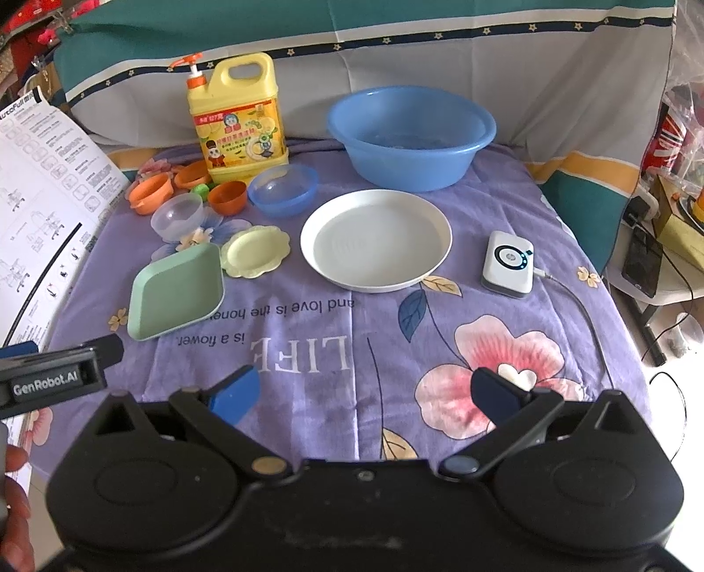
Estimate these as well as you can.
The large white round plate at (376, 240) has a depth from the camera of 41.4 cm.
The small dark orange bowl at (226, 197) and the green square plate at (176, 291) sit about 18.4 cm from each other.
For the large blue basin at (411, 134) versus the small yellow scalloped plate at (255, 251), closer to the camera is the small yellow scalloped plate.
